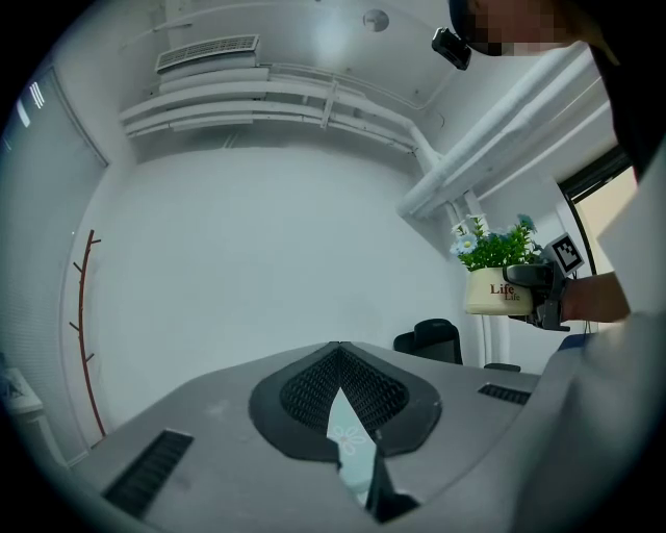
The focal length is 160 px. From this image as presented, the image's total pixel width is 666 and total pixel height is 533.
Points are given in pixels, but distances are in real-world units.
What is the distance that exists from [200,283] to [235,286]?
0.732 ft

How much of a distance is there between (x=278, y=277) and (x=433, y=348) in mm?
1095

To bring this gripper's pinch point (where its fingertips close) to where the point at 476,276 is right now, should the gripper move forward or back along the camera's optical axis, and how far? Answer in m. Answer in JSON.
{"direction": "forward", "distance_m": 0.114}

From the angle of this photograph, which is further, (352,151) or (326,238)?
(352,151)

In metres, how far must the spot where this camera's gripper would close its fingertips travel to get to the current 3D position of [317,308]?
0.809

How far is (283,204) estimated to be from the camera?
1.007 metres

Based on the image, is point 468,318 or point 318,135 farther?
point 318,135

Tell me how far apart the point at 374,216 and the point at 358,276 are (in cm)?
51.4

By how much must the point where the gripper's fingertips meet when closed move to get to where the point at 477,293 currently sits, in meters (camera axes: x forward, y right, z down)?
(0.108, 0.242, -0.005)

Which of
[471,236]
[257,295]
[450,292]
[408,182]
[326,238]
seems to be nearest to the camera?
[471,236]

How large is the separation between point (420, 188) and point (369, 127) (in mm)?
685

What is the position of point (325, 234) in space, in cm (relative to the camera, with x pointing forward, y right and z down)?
(102.7, -6.2, -20.3)

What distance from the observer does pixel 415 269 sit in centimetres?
115.3

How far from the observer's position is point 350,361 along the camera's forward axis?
9.5 centimetres

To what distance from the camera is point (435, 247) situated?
1.291 metres

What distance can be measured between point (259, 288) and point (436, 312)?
1290mm

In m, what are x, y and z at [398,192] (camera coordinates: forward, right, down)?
(1.343, 0.598, -0.690)

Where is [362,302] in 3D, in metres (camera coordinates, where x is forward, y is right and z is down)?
(0.968, 0.178, 0.235)

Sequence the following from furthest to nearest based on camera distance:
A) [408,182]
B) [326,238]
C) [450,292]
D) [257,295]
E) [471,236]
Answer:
[408,182] → [450,292] → [326,238] → [257,295] → [471,236]

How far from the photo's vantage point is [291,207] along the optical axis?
1.016 m

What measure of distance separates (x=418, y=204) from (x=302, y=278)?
3.535 ft

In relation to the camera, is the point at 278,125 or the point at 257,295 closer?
the point at 257,295

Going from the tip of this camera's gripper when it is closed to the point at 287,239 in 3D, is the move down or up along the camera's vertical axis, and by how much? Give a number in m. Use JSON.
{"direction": "up", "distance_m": 0.212}

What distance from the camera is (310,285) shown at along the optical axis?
35.92 inches

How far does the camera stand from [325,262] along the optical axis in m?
0.975

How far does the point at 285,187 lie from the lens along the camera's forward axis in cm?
104.7

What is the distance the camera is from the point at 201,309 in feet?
2.315
